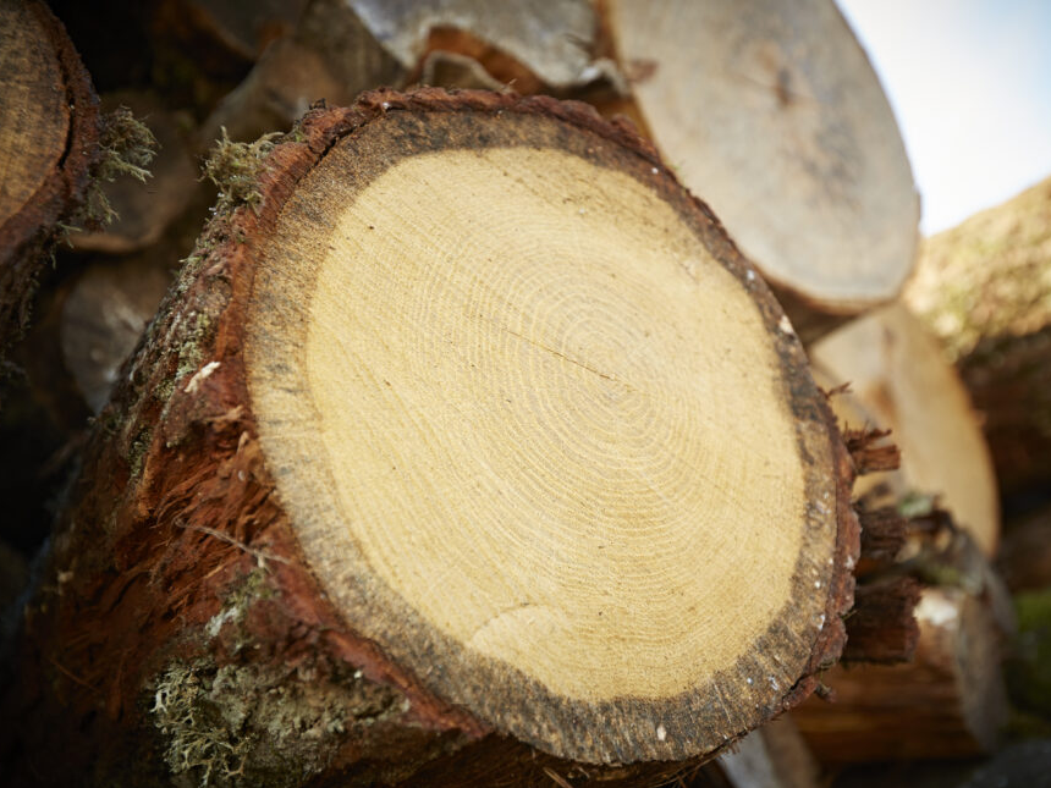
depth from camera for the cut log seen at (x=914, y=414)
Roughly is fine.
about 0.59 m

